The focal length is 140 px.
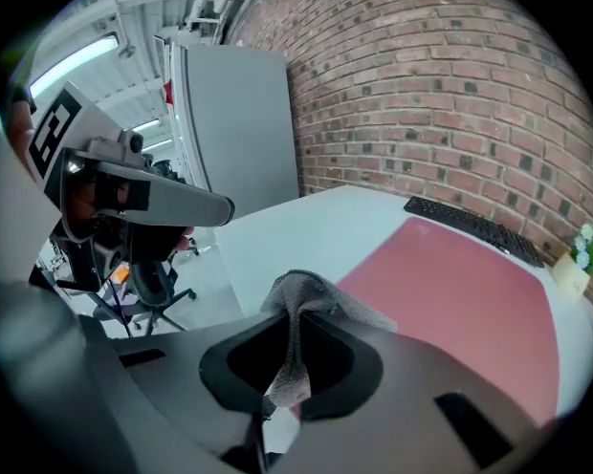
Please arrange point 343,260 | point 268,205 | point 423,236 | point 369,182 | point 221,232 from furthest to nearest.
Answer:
point 268,205 > point 369,182 > point 221,232 > point 423,236 > point 343,260

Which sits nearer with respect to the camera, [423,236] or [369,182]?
[423,236]

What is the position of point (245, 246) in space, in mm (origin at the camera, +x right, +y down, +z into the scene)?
(-106, 19, 290)

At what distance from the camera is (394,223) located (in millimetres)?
306

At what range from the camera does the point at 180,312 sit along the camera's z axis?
0.895 meters

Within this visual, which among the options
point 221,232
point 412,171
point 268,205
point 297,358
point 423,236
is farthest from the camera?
point 268,205

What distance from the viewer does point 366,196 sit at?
1.583 feet

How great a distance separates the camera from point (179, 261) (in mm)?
1461

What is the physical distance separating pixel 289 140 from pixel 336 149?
262 millimetres

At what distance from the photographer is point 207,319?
2.804 ft

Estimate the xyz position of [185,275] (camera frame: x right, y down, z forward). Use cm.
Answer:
(-114.9, 39.8, 124.6)

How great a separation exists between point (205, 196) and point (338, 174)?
0.700 m

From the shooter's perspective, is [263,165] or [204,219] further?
[263,165]

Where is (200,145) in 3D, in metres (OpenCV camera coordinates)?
(-0.388, -0.370, 0.463)

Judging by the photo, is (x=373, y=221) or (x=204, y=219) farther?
(x=373, y=221)

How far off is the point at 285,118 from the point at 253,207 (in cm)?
50.1

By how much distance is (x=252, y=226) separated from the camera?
14.30 inches

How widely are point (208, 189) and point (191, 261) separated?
131.3 centimetres

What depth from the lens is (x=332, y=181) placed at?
71.8 centimetres

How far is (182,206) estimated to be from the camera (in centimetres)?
8.1

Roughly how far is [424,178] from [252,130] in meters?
0.726

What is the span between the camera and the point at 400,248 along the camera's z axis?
0.747 feet

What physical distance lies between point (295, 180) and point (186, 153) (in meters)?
0.570
